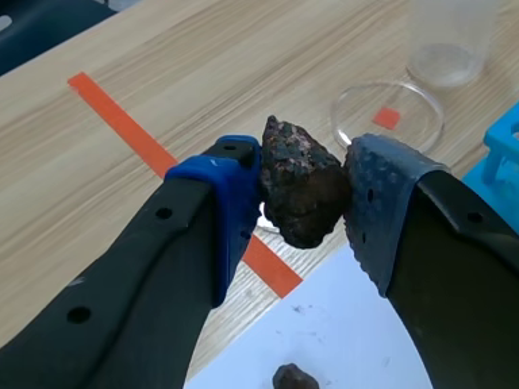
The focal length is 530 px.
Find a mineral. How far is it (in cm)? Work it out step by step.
Position in the image: (302, 185)
Opposite edges: (261, 182), (349, 182)
Size in the image = 349 - 261 = 88 px
Actual size ~ 2.3 cm
Depth = focal length * actual size / size in the image = 530 * 2.3 / 88 = 13.9 cm
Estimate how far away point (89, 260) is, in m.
0.389
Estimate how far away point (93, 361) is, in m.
0.068
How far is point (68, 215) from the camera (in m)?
0.418
